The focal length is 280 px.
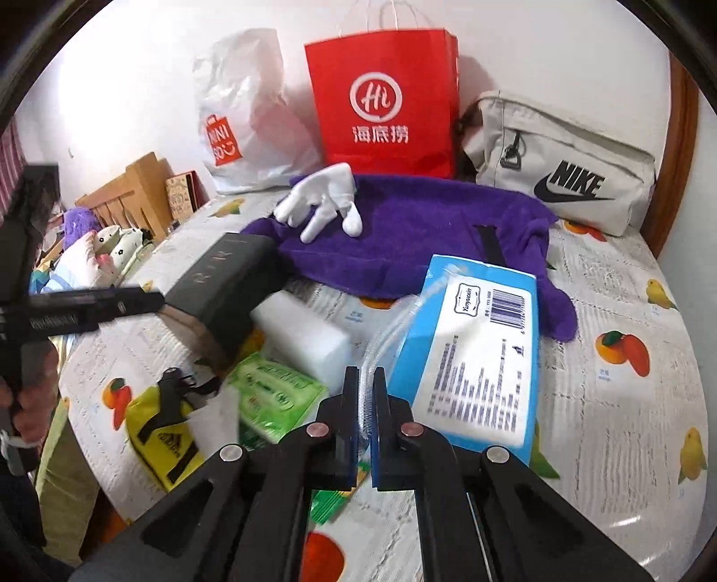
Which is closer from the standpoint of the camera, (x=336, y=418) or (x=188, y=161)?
(x=336, y=418)

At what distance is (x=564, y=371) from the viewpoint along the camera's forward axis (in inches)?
7.46

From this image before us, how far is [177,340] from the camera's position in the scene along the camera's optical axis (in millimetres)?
256

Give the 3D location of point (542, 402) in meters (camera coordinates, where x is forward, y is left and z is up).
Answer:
(0.177, -0.143, -0.079)

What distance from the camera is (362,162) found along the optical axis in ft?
1.44

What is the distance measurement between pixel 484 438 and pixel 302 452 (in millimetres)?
96

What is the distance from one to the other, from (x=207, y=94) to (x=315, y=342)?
486 mm

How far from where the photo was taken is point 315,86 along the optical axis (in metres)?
0.35

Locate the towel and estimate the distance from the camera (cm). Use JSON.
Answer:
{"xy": [426, 237], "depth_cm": 32.1}

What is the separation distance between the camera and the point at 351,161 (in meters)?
0.45

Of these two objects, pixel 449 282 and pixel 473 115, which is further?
pixel 473 115

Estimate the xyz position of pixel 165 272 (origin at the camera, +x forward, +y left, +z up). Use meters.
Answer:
(0.350, 0.313, 0.050)

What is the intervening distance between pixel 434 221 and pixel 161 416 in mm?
367

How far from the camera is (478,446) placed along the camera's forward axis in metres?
0.12

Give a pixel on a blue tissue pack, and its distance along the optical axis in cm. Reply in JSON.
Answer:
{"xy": [479, 353], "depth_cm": 15.1}

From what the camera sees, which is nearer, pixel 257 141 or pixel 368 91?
pixel 368 91

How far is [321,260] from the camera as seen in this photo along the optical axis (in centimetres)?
26.0

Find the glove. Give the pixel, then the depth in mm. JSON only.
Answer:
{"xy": [323, 201], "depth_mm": 335}

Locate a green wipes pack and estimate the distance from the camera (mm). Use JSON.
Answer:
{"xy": [273, 394], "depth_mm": 174}

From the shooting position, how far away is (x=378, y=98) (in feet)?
1.12

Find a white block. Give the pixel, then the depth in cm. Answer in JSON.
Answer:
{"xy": [304, 336], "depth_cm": 18.6}

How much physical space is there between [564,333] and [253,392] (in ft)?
0.89
